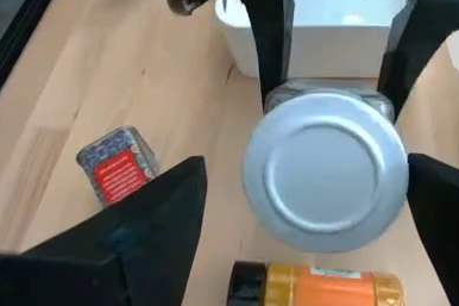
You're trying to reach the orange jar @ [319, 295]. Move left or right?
right
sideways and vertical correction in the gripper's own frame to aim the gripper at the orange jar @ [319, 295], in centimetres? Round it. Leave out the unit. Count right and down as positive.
[2, 14]
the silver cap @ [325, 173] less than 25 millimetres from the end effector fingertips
Yes
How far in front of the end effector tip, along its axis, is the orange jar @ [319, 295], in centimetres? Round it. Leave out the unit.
9
